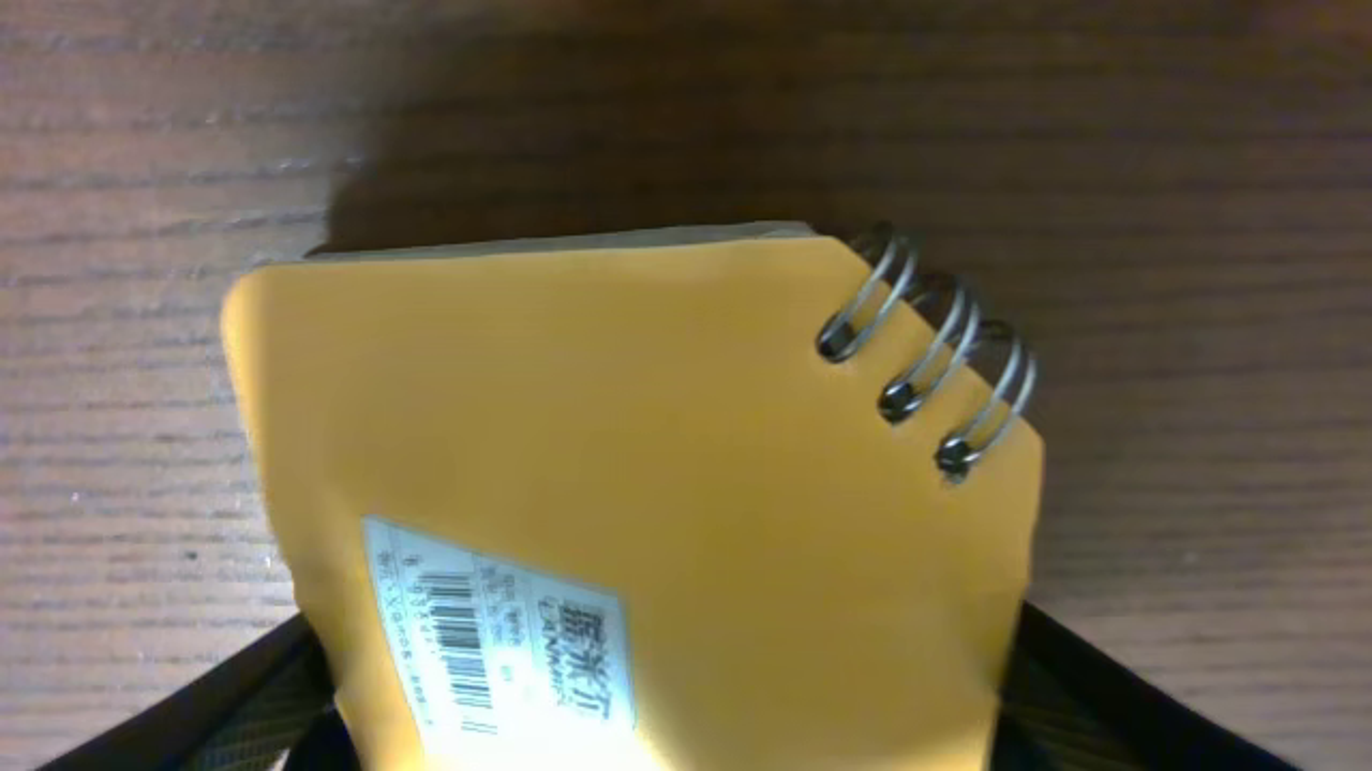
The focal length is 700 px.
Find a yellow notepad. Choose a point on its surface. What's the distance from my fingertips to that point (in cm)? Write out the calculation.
Where the fingertips would meet: pixel (678, 637), depth ≈ 9.5 cm
Yellow notepad: pixel (650, 566), depth ≈ 6.8 cm
Ahead = object depth - fingertip depth = 6.8 - 9.5 = -2.7 cm
Right of the fingertips ≈ -0.3 cm
Down from the fingertips ≈ -1.7 cm
Total distance = √(ahead² + right² + down²) = √((-2.7)² + (-0.3)² + (-1.7)²) = 3.2 cm
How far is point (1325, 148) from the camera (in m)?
0.08
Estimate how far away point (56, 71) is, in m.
0.07
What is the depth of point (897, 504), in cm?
6.8
